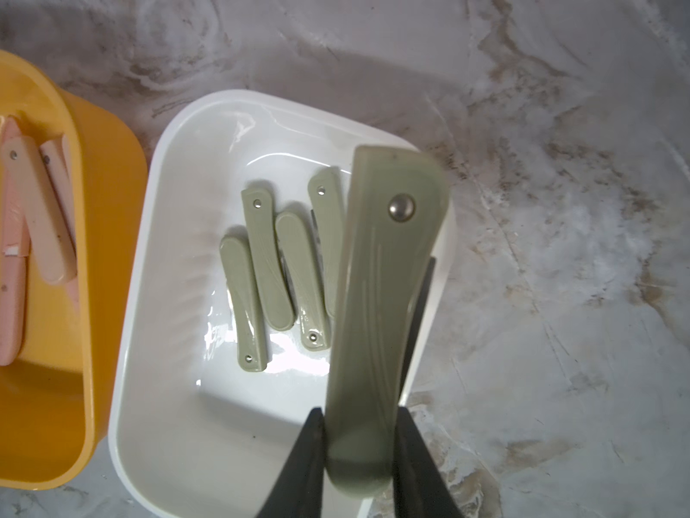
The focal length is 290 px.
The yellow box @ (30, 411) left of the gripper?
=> Yes.
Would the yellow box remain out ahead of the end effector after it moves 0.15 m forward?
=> No.
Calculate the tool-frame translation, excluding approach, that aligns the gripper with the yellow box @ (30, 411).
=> Left by 0.264 m, then down by 0.118 m.
